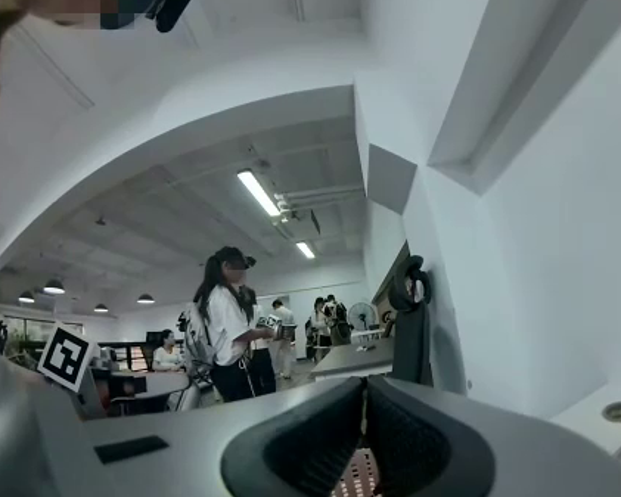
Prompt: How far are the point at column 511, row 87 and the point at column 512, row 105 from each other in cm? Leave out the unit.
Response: 4.8

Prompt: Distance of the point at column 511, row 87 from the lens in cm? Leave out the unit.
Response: 35.6

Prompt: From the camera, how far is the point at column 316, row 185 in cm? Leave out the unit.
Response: 367.3

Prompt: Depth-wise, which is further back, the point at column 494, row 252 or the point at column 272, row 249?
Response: point at column 272, row 249

